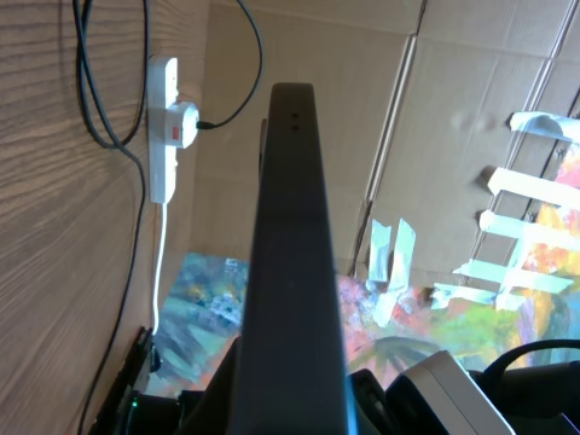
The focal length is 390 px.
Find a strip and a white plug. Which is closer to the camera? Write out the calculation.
Strip: at (508, 180), depth ≈ 98.5 cm
White plug: at (172, 116), depth ≈ 50.0 cm
Comparison: 50.0 < 98.5
Closer to the camera: white plug
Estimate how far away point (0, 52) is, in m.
0.22
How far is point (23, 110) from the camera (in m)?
0.25
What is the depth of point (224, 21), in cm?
84.1
